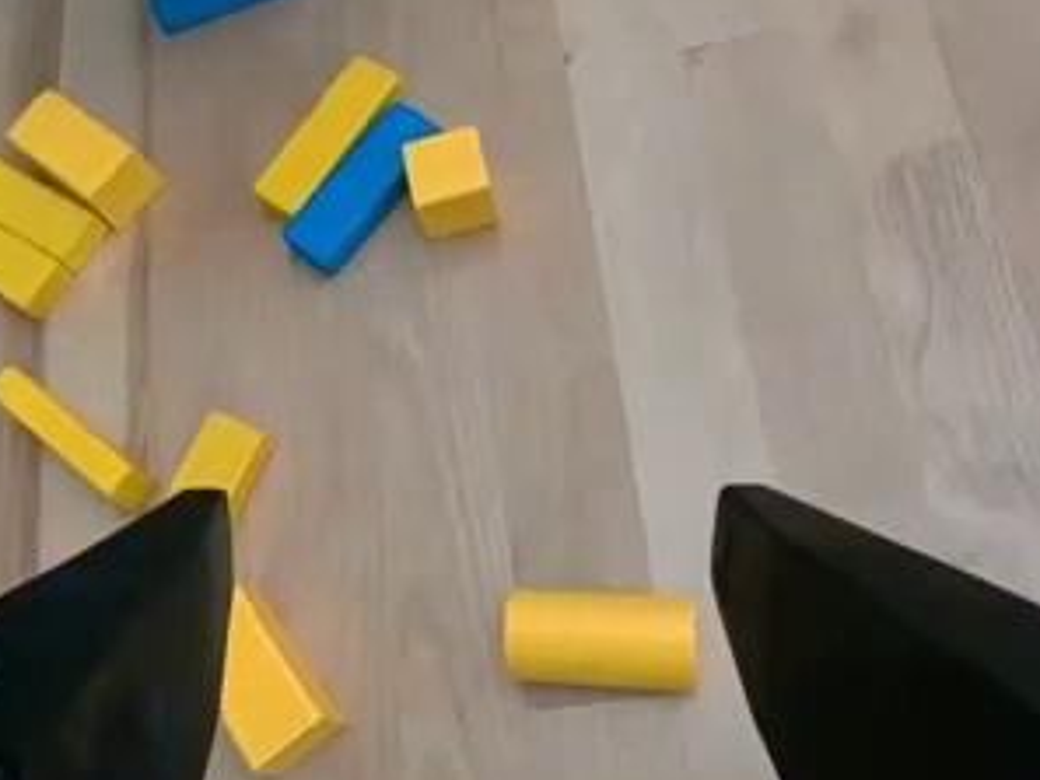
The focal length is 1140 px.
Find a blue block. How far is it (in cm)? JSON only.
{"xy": [355, 197], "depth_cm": 45.7}
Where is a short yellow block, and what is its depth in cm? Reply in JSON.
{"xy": [61, 138], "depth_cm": 48.9}
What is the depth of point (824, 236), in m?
0.418
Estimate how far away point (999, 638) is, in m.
0.074
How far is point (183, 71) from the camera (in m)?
0.522
